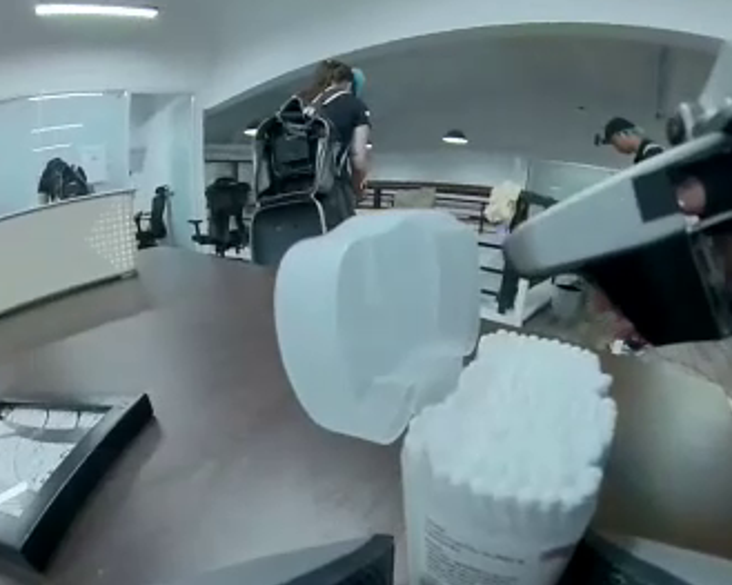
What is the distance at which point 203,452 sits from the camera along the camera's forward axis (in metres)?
0.166

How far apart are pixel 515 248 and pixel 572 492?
112 millimetres

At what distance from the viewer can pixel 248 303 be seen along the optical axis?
0.404 meters

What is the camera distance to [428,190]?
7.871 feet

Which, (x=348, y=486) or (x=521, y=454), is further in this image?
(x=348, y=486)

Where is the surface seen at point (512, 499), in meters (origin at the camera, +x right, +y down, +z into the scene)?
(0.027, 0.041, 0.054)

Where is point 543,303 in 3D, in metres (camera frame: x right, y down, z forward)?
(1.587, 0.051, 2.778)

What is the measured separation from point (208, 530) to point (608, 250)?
197 mm

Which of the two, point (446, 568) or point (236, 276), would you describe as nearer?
point (446, 568)

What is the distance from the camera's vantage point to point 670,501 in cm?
9.1

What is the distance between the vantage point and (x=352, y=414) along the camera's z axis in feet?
0.254

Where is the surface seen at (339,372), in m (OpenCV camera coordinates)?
(-0.006, 0.017, 0.075)

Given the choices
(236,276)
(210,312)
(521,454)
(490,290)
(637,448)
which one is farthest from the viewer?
(490,290)

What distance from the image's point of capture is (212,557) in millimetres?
107

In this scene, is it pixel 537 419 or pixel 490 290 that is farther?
pixel 490 290

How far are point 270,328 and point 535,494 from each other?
30.2cm

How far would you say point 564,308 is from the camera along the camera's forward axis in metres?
2.758

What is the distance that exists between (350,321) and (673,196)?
12.4 centimetres

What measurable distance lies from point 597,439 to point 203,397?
0.228 meters

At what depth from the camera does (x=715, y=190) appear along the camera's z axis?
0.281 ft

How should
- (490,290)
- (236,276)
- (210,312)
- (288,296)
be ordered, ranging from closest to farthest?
1. (288,296)
2. (210,312)
3. (236,276)
4. (490,290)

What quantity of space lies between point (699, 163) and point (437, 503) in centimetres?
15.2

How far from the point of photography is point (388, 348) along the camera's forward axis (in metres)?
0.082
